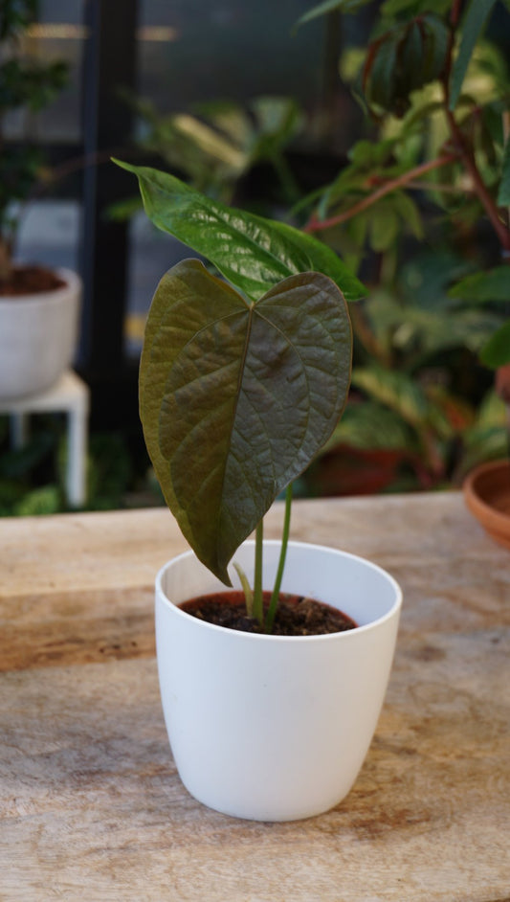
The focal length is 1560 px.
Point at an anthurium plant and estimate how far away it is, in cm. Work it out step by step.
Position in the image: (239, 367)
Edges: (239, 214), (251, 612)
Size in the image = sqrt((251 - 239)^2 + (612 - 214)^2) = 398 px
True size: about 21.8 cm
Depth = focal length * true size / size in the image = 1560 * 21.8 / 398 = 85.4 cm
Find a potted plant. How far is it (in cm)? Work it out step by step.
Position in the image: (221, 489)
Edges: (226, 207), (278, 820)
Size in the image = sqrt((278 - 226)^2 + (820 - 207)^2) = 615 px
True size: about 35.8 cm
Depth = focal length * true size / size in the image = 1560 * 35.8 / 615 = 90.8 cm
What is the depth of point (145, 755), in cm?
102.0
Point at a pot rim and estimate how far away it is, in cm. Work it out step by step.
Position in the image: (288, 639)
Edges: (158, 597), (401, 600)
Size in the image = sqrt((401 - 158)^2 + (600 - 597)^2) = 243 px
True size: about 14.2 cm
Depth = focal length * true size / size in the image = 1560 * 14.2 / 243 = 91.2 cm
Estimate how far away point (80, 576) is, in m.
1.260
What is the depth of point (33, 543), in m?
1.320
